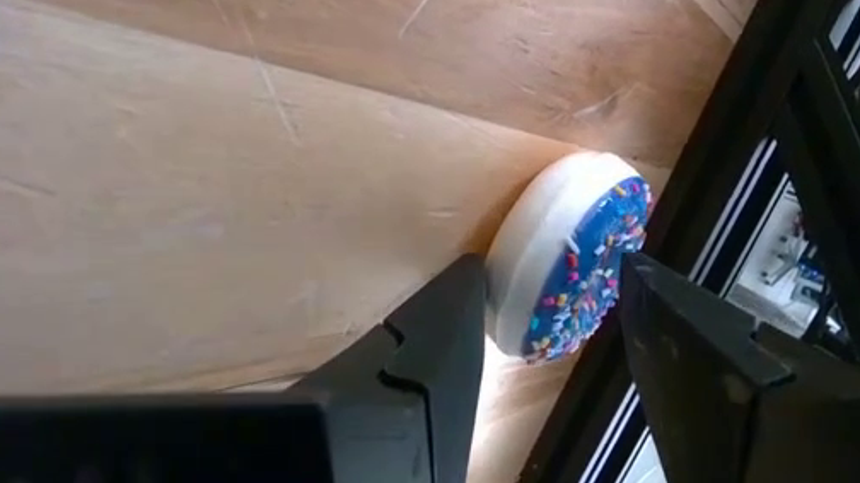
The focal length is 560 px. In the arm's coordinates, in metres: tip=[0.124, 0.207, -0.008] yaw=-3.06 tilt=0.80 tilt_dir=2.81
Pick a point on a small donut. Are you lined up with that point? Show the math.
Small donut: at (569, 236)
Where the gripper would land if lowered straight down: (557, 274)
Offset right in the image ≈ 0.004 m
Offset up in the image ≈ 0.006 m
Image right, in the arm's axes = (cos(yaw), sin(yaw)) = (cos(-3.06), sin(-3.06)) = (-0.997, -0.082)
Image up, in the arm's axes = (-sin(yaw), cos(yaw)) = (0.082, -0.997)
Move = offset right × image right + offset up × image up = 0.004 × (-0.997, -0.082) + 0.006 × (0.082, -0.997) = (-0.003, -0.006) m
Target = tip + move = (0.124, 0.207) + (-0.003, -0.006) = (0.121, 0.201) m
Distance to move = √((-0.003)² + (-0.006)²) = 0.007 m
Lined up (within 0.02 m)? 0.007 < 0.02, so yes
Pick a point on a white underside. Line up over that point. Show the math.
White underside: at (512, 267)
Where the gripper would land if lowered straight down: (557, 274)
Offset right in the image ≈ -0.006 m
Offset up in the image ≈ 0.001 m
Image right, in the arm's axes = (cos(yaw), sin(yaw)) = (cos(-3.06), sin(-3.06)) = (-0.997, -0.082)
Image up, in the arm's axes = (-sin(yaw), cos(yaw)) = (0.082, -0.997)
Move = offset right × image right + offset up × image up = -0.006 × (-0.997, -0.082) + 0.001 × (0.082, -0.997) = (0.006, -0.001) m
Target = tip + move = (0.124, 0.207) + (0.006, -0.001) = (0.130, 0.206) m
Distance to move = √(0.006² + (-0.001)²) = 0.006 m
Lined up before moving (within 0.02 m)? 0.006 < 0.02, so yes
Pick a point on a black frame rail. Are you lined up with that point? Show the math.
Black frame rail: at (753, 214)
Where the gripper would land if lowered straight down: (557, 274)
Offset right in the image ≈ 0.096 m
Offset up in the image ≈ -0.040 m, after correcting for the viewing angle (in raw pixels, the point is above the landing spot)
Image right, in the arm's axes = (cos(yaw), sin(yaw)) = (cos(-3.06), sin(-3.06)) = (-0.997, -0.082)
Image up, in the arm's axes = (-sin(yaw), cos(yaw)) = (0.082, -0.997)
Move = offset right × image right + offset up × image up = 0.096 × (-0.997, -0.082) + (-0.040) × (0.082, -0.997) = (-0.099, 0.032) m
Target = tip + move = (0.124, 0.207) + (-0.099, 0.032) = (0.025, 0.239) m
Distance to move = √((-0.099)² + 0.032²) = 0.104 m
Lined up (within 0.02 m)? 0.104 ≥ 0.02, so no
